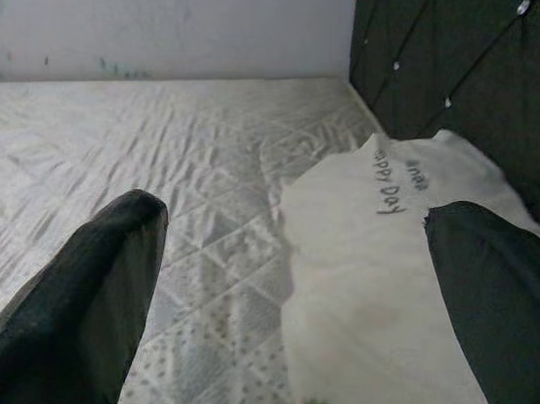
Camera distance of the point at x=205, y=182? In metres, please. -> 0.852 m
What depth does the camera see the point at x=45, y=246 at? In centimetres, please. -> 67.9 cm
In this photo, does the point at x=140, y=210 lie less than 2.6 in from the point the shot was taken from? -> no
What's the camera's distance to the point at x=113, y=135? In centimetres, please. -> 103.2 cm
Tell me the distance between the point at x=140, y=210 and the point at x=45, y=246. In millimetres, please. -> 697 mm
